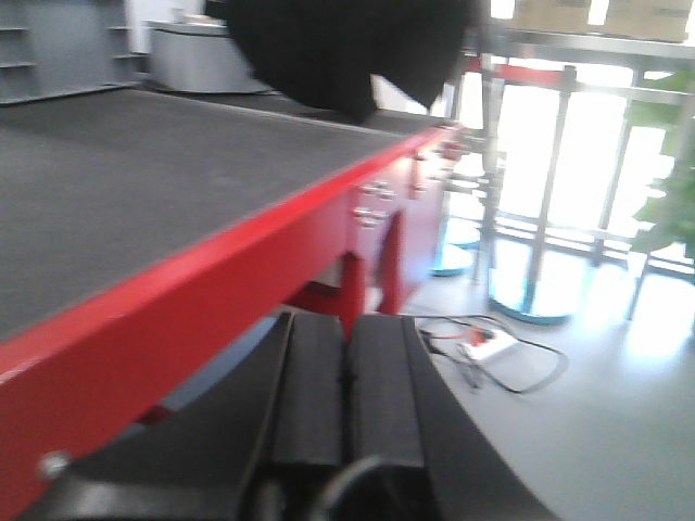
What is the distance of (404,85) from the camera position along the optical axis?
115.8cm

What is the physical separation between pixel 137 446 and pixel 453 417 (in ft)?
0.15

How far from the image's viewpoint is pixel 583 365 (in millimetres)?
1700

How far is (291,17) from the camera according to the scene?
110.6 centimetres

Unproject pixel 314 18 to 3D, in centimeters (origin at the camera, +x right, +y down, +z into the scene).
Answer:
(-4.5, -43.8, 109.4)

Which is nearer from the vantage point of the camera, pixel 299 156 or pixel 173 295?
pixel 173 295

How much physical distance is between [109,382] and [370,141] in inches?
27.84

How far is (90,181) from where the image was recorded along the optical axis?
68.6 centimetres

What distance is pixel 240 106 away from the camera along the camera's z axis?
4.060ft

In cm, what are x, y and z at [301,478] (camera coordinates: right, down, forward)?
(-0.5, 3.4, 7.5)

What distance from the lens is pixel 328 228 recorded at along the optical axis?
2.227 feet

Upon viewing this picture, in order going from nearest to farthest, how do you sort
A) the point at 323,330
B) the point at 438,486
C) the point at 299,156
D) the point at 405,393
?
1. the point at 438,486
2. the point at 405,393
3. the point at 323,330
4. the point at 299,156

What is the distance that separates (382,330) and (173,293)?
34.4cm

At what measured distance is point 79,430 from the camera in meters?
0.35

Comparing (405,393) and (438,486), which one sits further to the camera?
(405,393)

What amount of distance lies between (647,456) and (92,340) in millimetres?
1447

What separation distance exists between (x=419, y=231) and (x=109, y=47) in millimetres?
807

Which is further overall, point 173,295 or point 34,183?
point 34,183

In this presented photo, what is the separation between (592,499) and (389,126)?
0.95 m

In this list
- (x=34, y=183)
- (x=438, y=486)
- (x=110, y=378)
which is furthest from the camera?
(x=34, y=183)

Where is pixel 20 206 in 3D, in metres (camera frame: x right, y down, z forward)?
(-0.344, -0.030, 0.585)

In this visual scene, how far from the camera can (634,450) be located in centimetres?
135.7

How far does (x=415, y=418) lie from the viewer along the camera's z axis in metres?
0.08
